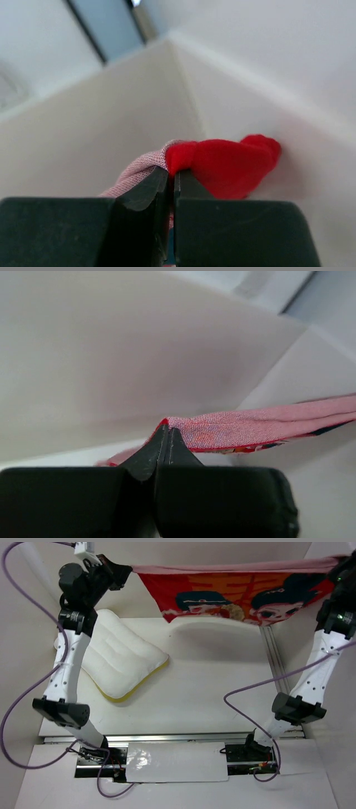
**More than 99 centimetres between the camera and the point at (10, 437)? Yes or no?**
No

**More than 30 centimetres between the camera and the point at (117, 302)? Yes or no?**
Yes

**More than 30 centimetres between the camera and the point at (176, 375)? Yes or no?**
Yes

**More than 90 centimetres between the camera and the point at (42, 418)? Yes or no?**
No

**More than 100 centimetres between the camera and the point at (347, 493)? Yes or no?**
No

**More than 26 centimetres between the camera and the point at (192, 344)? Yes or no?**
Yes

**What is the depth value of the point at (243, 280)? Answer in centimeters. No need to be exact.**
~51 centimetres

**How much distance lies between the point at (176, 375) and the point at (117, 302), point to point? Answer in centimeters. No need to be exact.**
~26 centimetres

